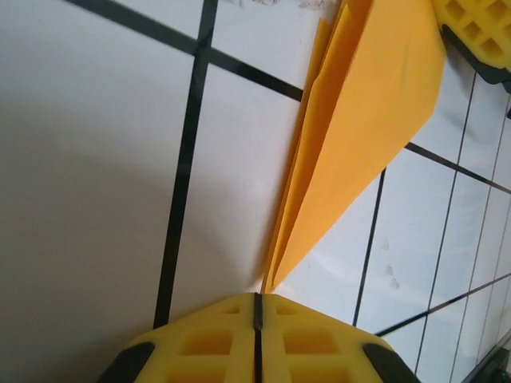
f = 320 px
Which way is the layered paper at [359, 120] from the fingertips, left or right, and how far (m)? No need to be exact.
Right 0.04m.
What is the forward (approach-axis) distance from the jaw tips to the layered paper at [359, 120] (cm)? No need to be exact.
About 5cm.
